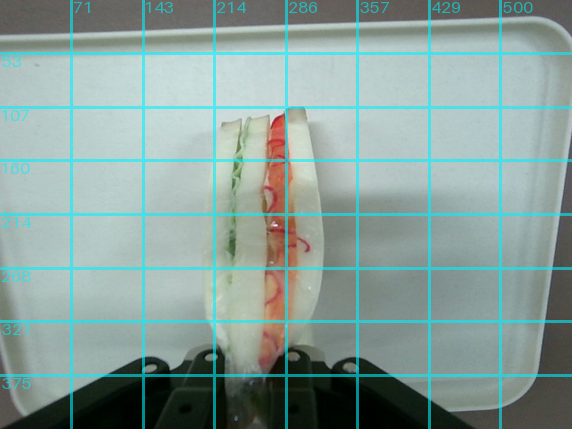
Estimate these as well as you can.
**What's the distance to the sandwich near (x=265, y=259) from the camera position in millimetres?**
134 mm

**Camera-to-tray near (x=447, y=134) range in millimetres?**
221 mm

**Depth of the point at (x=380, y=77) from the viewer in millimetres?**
213 mm

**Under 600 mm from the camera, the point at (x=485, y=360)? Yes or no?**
yes

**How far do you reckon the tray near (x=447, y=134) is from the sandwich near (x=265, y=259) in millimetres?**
157 mm

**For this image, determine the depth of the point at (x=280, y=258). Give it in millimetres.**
135 mm

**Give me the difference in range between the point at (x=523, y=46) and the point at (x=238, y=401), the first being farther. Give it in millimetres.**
96 mm

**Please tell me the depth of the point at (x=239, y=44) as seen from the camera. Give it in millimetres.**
207 mm

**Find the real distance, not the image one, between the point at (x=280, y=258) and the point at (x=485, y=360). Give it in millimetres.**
216 mm

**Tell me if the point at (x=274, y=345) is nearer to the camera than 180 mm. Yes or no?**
yes

